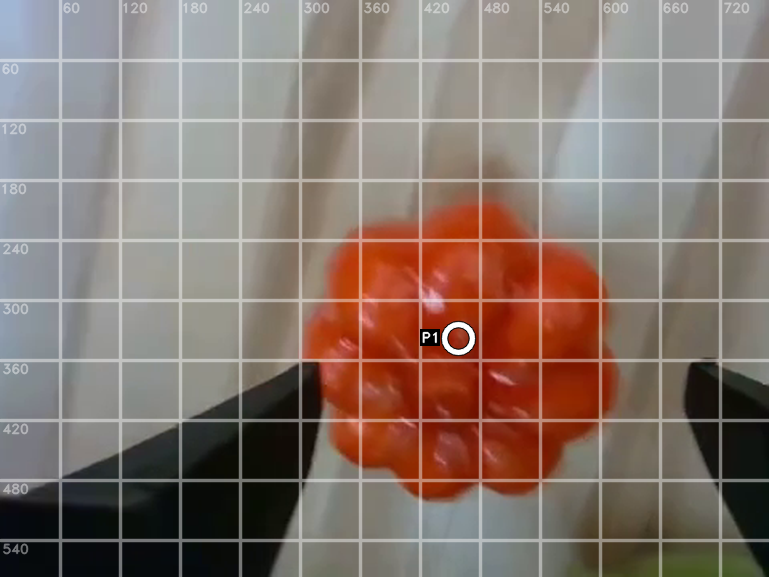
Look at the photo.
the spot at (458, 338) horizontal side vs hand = Left.
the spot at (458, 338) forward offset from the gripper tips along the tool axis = 0.8 cm.
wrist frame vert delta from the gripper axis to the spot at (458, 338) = 0.7 cm up.
